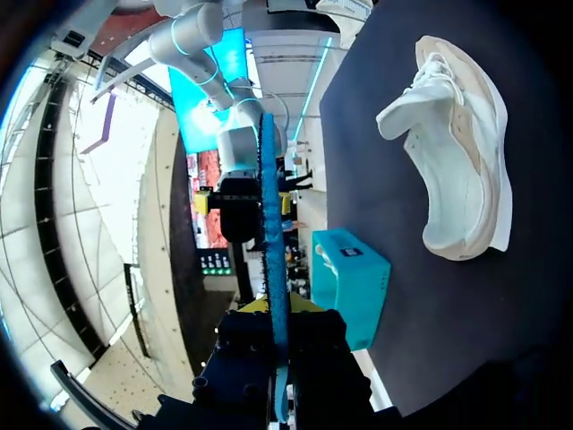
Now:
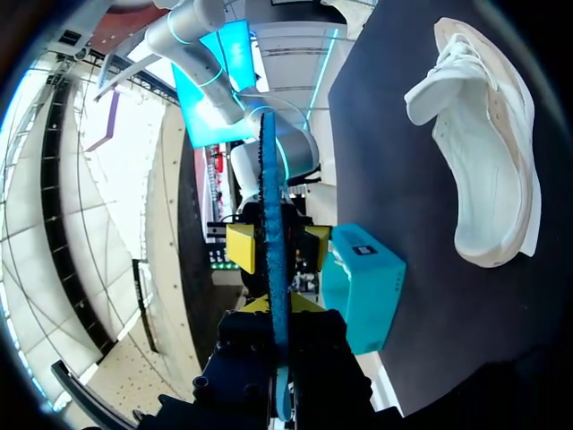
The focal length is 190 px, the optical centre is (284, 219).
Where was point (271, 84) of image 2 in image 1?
[265, 91]
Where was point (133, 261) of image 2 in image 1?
[125, 265]
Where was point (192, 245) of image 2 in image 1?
[183, 251]
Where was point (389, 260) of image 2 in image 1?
[375, 260]
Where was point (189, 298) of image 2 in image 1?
[181, 304]
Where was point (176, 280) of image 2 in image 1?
[168, 285]
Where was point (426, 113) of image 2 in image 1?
[397, 129]
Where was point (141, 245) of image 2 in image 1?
[132, 250]
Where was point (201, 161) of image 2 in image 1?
[194, 167]
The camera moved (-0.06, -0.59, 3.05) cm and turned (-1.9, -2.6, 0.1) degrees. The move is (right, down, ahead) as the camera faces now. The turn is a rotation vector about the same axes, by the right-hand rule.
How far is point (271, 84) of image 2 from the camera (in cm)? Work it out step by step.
Same point in image 1: (265, 91)
Lens distortion: too large to triangulate
Depth by eye: about 392.4 cm
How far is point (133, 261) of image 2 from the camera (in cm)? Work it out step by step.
Same point in image 1: (125, 265)
Lens distortion: too large to triangulate
Depth by eye: about 421.4 cm
